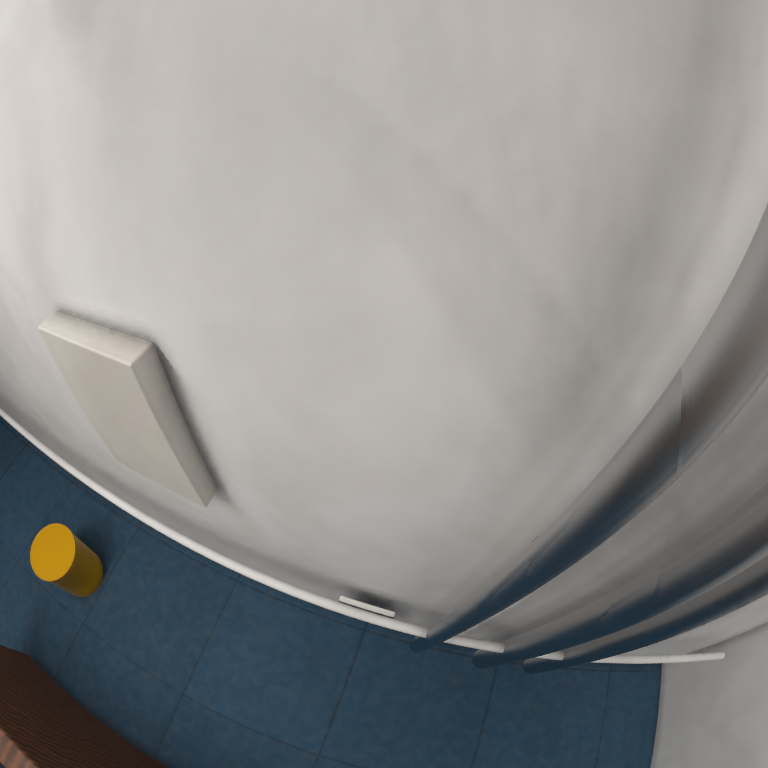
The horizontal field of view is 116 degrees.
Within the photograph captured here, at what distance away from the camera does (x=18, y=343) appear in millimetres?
760

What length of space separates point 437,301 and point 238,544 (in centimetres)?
114.2

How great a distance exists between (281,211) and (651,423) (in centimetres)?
36.7

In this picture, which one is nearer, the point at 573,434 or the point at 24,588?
the point at 573,434

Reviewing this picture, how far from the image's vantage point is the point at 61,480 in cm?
159.9

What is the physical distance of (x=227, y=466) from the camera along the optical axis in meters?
0.717

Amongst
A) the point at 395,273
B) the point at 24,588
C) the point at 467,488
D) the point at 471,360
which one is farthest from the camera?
the point at 24,588

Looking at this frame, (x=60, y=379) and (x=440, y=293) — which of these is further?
(x=60, y=379)

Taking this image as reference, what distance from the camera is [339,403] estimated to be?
476 mm

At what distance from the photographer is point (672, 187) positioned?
0.202 m

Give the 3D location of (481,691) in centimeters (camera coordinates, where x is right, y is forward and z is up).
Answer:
(40.6, 117.7, -128.0)

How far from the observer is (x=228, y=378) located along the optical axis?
1.683 feet

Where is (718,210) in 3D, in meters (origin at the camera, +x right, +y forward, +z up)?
(0.266, 0.194, 0.138)

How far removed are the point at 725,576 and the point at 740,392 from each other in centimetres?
34.7

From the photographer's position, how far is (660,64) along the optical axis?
14.4cm

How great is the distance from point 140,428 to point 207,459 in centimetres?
16.7

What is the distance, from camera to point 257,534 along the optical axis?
3.192ft

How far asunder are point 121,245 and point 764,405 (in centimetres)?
82.4

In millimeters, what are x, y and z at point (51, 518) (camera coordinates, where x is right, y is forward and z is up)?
(-1835, 1426, -742)

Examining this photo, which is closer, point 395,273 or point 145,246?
point 395,273

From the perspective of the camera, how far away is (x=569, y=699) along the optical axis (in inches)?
43.99

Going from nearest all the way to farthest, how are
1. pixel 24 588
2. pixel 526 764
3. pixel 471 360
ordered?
pixel 471 360, pixel 526 764, pixel 24 588

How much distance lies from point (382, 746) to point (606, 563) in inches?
48.08
